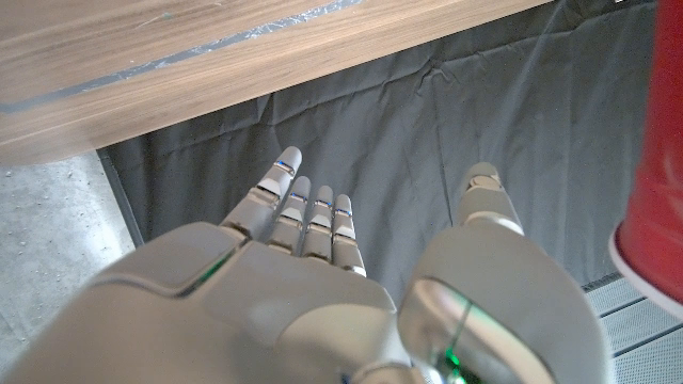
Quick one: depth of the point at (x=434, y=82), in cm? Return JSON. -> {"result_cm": 57.8}
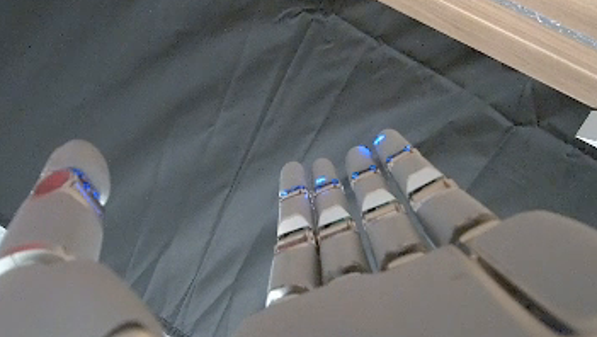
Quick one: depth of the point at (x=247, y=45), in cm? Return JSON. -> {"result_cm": 74.2}
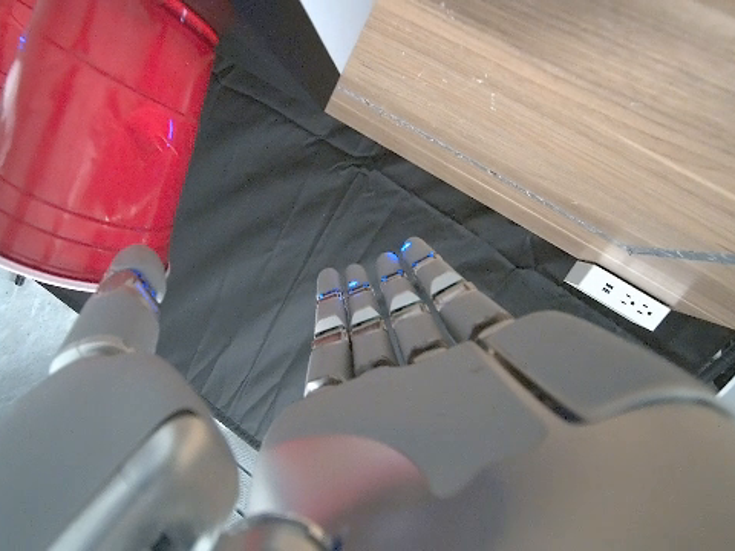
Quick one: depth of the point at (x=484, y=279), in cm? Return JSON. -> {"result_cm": 79.5}
